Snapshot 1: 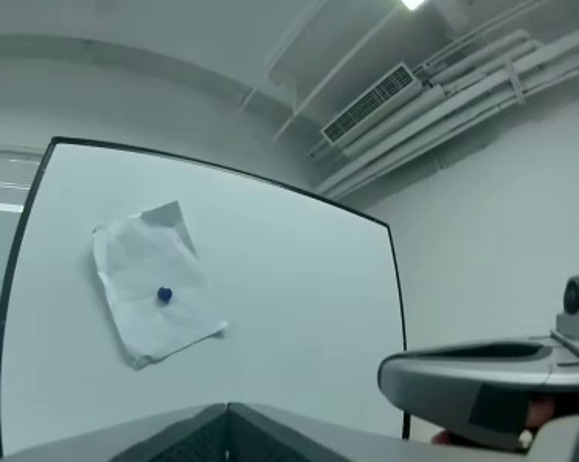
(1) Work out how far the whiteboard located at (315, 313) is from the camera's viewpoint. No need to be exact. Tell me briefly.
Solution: Looks like 0.59m.
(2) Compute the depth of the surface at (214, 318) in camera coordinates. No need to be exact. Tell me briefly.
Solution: Maybe 0.43m.
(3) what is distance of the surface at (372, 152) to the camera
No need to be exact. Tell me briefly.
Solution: It's about 2.07m away.
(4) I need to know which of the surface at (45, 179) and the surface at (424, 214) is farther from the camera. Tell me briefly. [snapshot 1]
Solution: The surface at (424, 214) is farther.
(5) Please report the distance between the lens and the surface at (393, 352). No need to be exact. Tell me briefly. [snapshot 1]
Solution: Approximately 0.74m.
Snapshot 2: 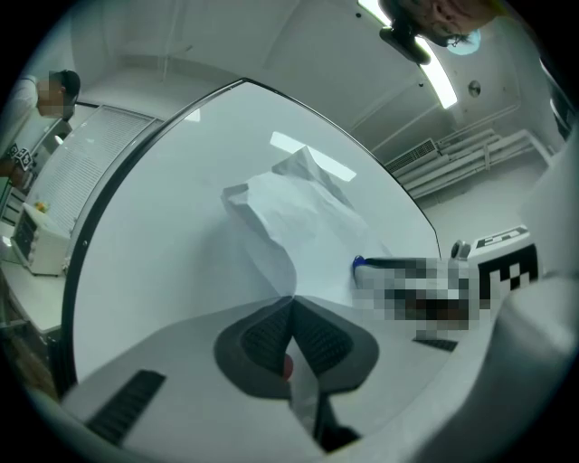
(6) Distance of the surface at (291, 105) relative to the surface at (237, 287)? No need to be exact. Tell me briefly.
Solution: About 0.37m.
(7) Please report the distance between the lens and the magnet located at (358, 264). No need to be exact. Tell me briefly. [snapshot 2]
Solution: It's roughly 0.17m from the lens.
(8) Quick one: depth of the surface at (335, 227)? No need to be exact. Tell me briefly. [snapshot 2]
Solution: Depth: 0.18m.
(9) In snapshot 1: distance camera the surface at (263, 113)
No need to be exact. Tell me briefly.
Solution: It's about 2.25m away.
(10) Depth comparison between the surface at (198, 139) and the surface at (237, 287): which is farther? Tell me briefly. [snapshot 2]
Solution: The surface at (198, 139).
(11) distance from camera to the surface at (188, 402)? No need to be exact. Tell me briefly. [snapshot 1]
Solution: The camera is 0.32m from the surface at (188, 402).
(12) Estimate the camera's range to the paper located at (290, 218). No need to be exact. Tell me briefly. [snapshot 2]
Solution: It's 0.15m away.
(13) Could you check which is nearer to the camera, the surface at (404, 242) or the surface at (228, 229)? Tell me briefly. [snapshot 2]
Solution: The surface at (228, 229), by the look of it.
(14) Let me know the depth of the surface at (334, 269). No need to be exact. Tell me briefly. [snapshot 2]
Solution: That's 0.16m.
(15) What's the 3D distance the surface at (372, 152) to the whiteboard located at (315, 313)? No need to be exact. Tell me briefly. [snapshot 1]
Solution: About 1.83m.
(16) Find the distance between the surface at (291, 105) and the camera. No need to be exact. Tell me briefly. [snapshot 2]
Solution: The depth is 0.25m.
